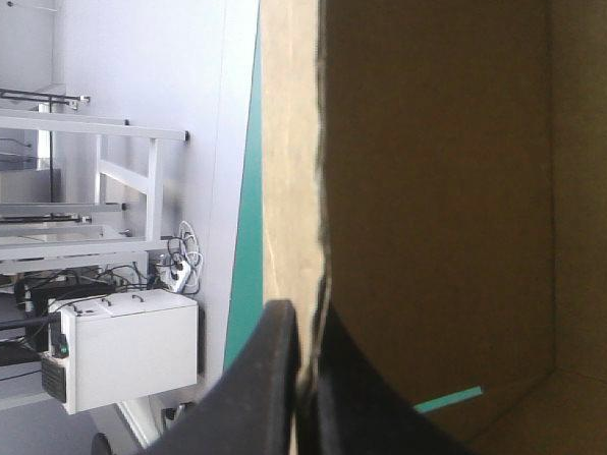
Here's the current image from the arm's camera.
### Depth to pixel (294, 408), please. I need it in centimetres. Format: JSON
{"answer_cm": 10.0}

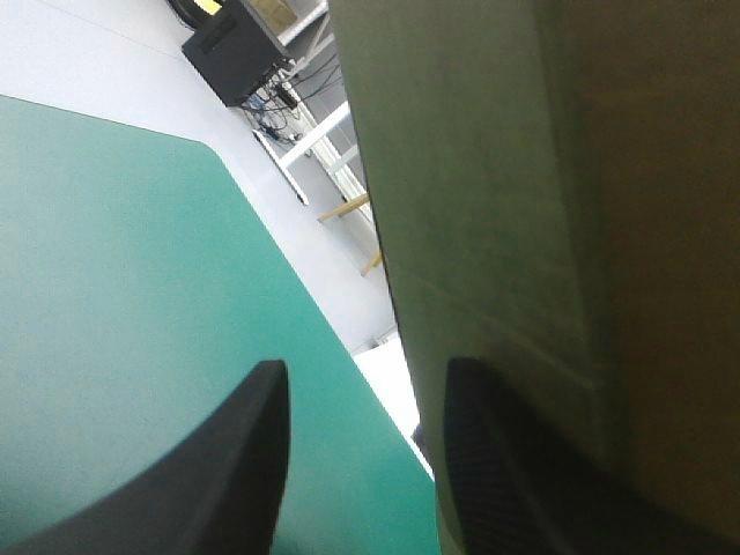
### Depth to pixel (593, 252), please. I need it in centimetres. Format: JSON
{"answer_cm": 8.0}

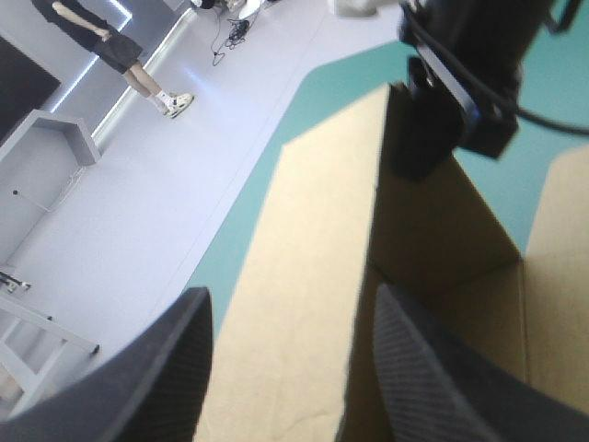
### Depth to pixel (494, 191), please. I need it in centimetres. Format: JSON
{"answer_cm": 41.2}

